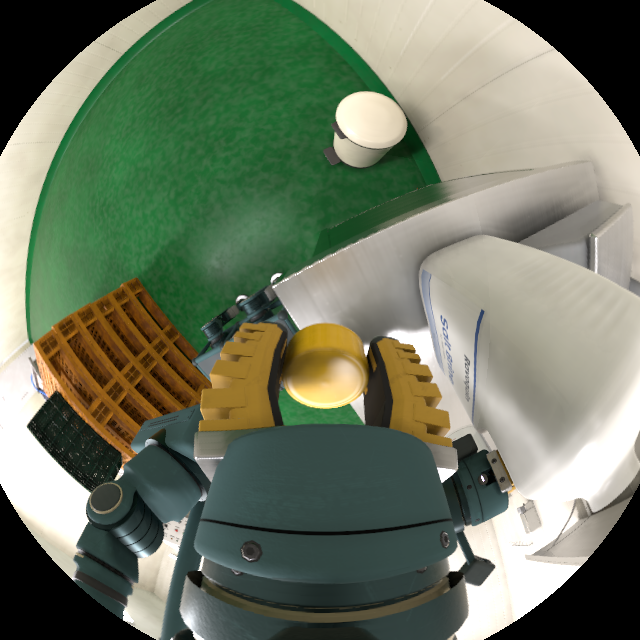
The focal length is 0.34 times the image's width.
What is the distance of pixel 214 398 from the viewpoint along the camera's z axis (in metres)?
0.062

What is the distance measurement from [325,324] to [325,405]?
0.155 feet

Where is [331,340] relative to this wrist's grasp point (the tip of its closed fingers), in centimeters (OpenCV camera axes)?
(0.2, -1.4, -1.3)

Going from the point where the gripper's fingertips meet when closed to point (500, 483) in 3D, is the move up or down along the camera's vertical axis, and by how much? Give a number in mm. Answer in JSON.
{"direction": "down", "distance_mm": 97}

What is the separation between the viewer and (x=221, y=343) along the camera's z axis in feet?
2.473

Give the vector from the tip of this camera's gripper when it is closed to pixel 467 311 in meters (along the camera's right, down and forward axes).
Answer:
(0.096, -0.030, 0.007)

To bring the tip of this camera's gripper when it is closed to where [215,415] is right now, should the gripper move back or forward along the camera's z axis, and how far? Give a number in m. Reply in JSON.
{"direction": "back", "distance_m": 0.056}

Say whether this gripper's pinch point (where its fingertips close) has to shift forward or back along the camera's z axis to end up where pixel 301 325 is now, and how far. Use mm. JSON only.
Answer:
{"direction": "forward", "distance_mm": 127}

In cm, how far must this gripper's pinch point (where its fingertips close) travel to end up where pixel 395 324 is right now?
15.1

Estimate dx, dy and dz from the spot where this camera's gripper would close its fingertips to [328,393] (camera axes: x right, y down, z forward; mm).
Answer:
(1, 16, -2)

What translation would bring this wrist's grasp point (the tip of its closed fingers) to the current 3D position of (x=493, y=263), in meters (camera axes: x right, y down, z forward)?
(0.127, -0.066, 0.006)

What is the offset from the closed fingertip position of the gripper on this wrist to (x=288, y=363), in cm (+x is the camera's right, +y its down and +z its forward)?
(-1.9, -0.2, -1.1)

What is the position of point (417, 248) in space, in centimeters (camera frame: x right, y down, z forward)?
(10.0, -7.4, 19.9)

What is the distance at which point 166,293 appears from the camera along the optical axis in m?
1.188

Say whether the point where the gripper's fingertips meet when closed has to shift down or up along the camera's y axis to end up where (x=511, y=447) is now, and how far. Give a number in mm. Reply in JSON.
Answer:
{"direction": "down", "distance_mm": 57}

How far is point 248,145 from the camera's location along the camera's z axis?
808 millimetres

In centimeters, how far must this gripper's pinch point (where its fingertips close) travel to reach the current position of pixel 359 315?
13.0

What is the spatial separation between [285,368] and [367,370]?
0.136ft

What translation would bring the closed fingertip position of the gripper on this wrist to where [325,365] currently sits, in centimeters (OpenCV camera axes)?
(-0.1, -0.2, -1.1)

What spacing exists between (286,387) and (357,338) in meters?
0.047
